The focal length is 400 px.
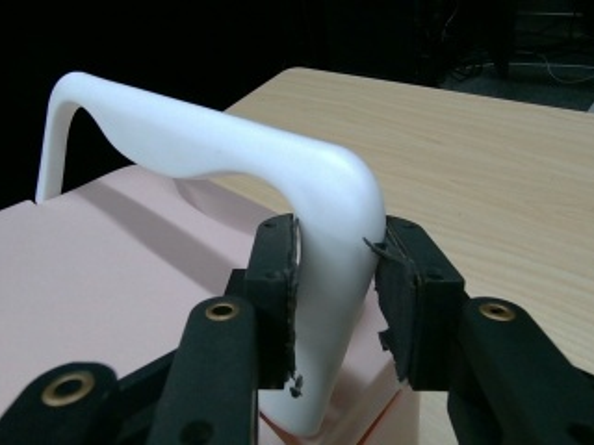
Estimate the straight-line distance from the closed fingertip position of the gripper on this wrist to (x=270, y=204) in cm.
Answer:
33.8

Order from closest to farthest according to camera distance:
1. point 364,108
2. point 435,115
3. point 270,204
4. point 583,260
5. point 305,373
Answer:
point 305,373
point 583,260
point 270,204
point 435,115
point 364,108

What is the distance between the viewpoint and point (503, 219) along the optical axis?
361mm

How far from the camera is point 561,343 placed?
273 millimetres

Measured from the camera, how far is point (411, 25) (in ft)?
4.927

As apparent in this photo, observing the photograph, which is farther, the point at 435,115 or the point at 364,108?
the point at 364,108

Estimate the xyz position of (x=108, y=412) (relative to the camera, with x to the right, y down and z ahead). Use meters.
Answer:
(-0.027, 0.028, 0.059)

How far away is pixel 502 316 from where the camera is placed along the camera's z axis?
0.069 metres

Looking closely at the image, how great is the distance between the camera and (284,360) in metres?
0.079

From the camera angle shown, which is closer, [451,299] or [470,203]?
[451,299]

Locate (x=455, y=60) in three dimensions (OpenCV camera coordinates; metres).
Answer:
(0.726, -0.744, 1.829)

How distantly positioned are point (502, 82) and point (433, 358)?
1.901 metres

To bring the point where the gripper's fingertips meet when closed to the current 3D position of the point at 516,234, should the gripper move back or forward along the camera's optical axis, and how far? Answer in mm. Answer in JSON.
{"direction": "forward", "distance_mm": 234}

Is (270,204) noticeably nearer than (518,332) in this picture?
No

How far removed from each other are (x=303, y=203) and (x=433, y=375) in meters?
0.047

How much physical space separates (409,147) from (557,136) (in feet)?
0.508

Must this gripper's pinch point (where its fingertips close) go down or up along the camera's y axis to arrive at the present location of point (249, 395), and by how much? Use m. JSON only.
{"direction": "down", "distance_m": 0.016}

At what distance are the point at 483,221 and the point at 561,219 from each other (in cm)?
6.3

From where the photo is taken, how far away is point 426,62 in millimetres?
1718

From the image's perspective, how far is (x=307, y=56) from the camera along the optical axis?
1719mm

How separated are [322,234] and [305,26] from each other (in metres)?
1.741

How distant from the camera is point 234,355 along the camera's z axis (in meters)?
0.061

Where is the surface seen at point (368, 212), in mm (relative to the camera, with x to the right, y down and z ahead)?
(16, -2, 93)

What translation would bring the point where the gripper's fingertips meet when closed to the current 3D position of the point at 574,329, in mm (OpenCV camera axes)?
(184, 68, 166)

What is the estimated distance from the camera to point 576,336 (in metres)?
0.274

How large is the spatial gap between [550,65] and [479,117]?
1568mm

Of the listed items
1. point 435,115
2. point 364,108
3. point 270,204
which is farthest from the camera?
point 364,108
